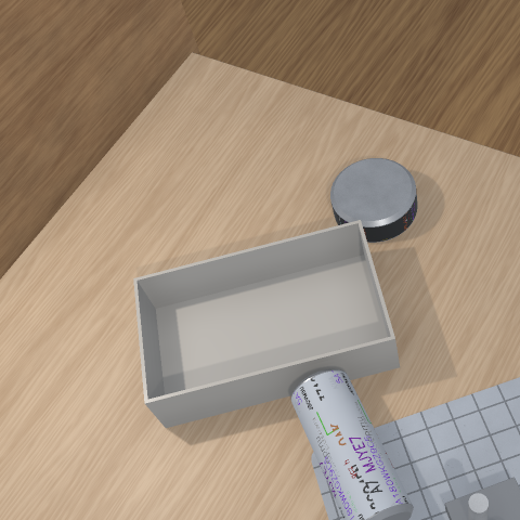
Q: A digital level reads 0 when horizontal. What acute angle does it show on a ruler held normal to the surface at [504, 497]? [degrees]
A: 90
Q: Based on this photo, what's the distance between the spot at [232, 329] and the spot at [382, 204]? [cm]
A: 18.8
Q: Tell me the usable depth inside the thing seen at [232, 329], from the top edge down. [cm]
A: 5.4
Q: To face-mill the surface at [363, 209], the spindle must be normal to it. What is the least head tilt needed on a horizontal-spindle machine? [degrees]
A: 90
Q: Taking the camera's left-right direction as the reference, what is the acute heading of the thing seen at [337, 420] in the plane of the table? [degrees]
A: 69
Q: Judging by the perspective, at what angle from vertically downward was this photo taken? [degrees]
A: 35
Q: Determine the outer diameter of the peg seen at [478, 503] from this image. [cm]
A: 1.4
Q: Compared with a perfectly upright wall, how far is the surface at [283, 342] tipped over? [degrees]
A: 90
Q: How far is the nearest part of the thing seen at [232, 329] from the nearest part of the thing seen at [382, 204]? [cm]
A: 1.0
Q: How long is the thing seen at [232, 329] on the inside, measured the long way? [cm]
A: 21.1
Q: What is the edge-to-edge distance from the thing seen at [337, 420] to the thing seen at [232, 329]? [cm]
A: 0.5
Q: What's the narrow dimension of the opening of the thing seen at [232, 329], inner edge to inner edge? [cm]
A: 12.2
